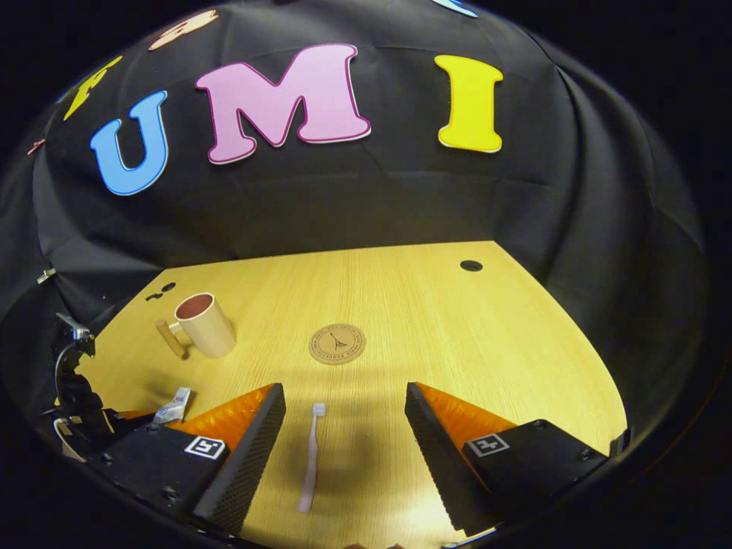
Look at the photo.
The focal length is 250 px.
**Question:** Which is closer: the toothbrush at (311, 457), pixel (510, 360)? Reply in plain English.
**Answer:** In the comparison between the toothbrush at (311, 457) and pixel (510, 360), the closer to the camera is the toothbrush at (311, 457).

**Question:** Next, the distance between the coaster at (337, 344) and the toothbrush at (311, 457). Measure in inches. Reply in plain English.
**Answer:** The distance from the coaster at (337, 344) to the toothbrush at (311, 457) is 7.8 in.

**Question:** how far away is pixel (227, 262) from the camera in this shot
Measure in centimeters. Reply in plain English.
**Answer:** Measured from the camera, pixel (227, 262) is 62.5 cm away.

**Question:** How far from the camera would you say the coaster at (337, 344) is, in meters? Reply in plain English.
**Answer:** The coaster at (337, 344) is at a depth of 0.359 m.

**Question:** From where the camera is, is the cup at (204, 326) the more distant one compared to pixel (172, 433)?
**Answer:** Yes.

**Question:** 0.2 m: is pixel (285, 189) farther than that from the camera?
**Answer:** Yes.

